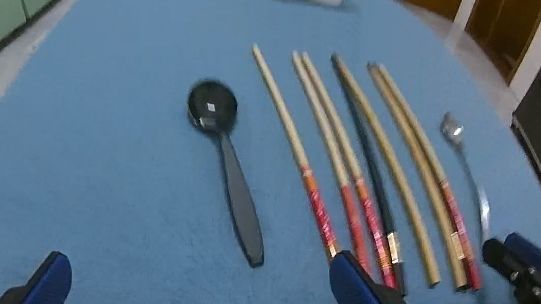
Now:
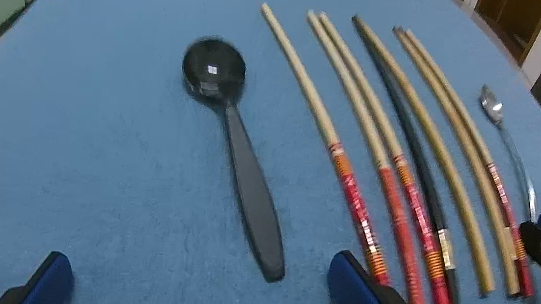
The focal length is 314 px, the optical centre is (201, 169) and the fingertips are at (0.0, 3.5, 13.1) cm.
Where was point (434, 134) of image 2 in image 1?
[392, 157]
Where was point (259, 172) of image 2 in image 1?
[246, 188]
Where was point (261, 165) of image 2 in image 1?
[248, 182]
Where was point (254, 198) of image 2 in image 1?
[242, 207]
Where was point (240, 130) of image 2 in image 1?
[232, 156]
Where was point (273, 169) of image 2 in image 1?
[257, 185]
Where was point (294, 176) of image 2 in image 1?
[273, 191]
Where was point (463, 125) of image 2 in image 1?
[420, 148]
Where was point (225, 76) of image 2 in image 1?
[221, 112]
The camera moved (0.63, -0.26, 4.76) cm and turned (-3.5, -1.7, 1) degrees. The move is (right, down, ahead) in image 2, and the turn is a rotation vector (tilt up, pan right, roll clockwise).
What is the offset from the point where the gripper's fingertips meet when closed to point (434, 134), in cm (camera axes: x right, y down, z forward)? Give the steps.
Match in image 1: (392, 157)
Lens distortion: too large to triangulate
Estimated depth ≈ 15.2 cm
Right of the camera ≈ 14.3 cm
Down from the camera ≈ -2.1 cm
From the fingertips = (right, down, depth) − fingertips = (14.3, -2.1, 15.2) − (0.0, 3.5, 13.1) = (14.3, -5.6, 2.1) cm
Would the fingertips close on that exact spot? no
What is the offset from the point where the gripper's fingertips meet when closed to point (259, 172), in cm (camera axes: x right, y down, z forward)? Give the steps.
Match in image 1: (246, 188)
Lens distortion: small
With the camera's turn undone = (246, 188) rotated by (3.5, 1.7, -1) degrees = (256, 168)
Parallax in y = 168 − 172 = -4 px, too small to triangulate
Estimated depth ≈ 13.9 cm
Right of the camera = (x − centre x) × depth / focal length = (259 − 201) × 13.9 / 314 = 2.6 cm
Down from the camera = (y − centre y) × depth / focal length = (172 − 169) × 13.9 / 314 = 0.1 cm
From the fingertips = (right, down, depth) − fingertips = (2.6, 0.1, 13.9) − (0.0, 3.5, 13.1) = (2.6, -3.4, 0.8) cm
Would the fingertips close on that exact spot? no
